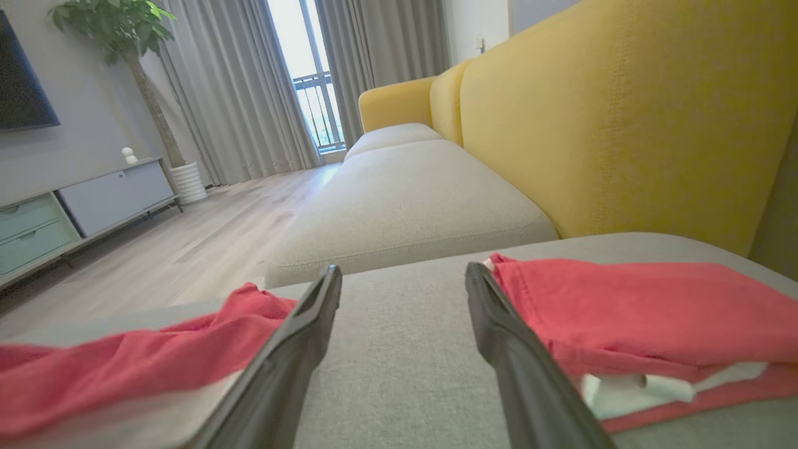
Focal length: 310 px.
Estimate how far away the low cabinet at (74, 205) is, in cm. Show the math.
Actual span ~ 35.9 cm
Edge pixels: (66, 185), (90, 242)
Span in pixels = sqrt((90 - 66)**2 + (242 - 185)**2) = 62 px
Depth = focal length * actual span / span in pixels = 310 * 35.9 / 62 = 179.5 cm
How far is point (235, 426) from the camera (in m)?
0.056
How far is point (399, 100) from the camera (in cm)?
254.2
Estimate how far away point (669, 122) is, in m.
0.411
